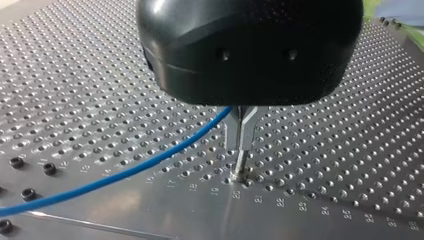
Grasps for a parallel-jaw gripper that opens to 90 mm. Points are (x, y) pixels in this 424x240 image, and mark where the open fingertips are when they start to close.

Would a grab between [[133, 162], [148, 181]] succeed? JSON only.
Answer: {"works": true}

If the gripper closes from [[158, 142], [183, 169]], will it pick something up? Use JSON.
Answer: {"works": true}

